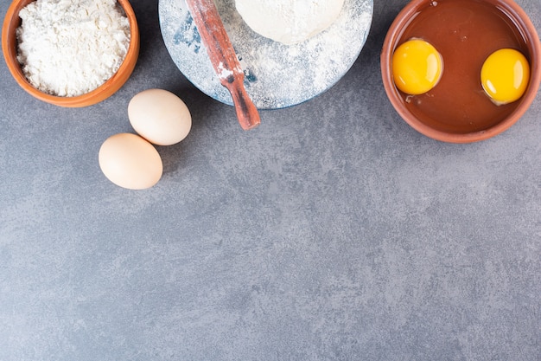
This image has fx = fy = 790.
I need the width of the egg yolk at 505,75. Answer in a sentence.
For the egg yolk at 505,75, the width is 4.2 centimeters.
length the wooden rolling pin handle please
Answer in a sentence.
Measured end to end, the wooden rolling pin handle is approximately 4.6 centimeters.
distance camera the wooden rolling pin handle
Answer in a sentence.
Along the camera's viewing axis, the wooden rolling pin handle is 65.5 centimeters out.
